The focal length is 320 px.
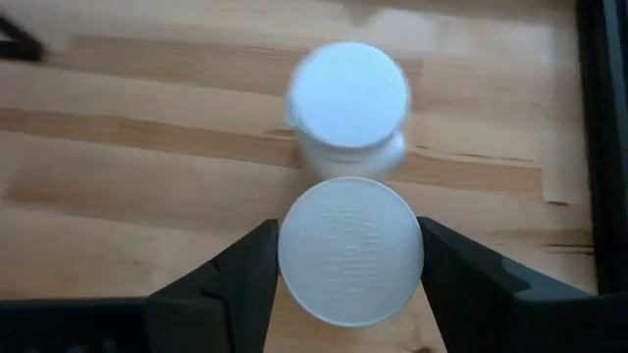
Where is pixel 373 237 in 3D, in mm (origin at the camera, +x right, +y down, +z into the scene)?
(16, 18, 98)

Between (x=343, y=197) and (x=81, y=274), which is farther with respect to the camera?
(x=81, y=274)

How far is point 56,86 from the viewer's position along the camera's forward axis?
201mm

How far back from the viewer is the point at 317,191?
0.10 m

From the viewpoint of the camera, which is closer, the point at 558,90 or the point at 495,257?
the point at 495,257

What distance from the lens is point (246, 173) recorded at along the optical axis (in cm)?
18.4

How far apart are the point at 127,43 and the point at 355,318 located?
0.22 m

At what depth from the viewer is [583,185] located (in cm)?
17.6

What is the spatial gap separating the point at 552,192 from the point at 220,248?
18.6cm

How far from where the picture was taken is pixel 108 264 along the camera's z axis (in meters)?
0.17

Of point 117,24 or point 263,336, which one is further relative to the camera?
point 117,24

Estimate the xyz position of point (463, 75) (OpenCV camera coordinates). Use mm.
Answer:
(88, -63, 196)

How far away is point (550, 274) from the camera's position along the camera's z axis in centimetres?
16.3

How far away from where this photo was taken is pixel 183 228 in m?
0.18

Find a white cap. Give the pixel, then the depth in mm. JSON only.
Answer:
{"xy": [350, 249], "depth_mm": 97}

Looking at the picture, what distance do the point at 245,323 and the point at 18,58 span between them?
25.1 centimetres

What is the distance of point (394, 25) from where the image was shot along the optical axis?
20.7cm

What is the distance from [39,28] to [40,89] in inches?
1.84
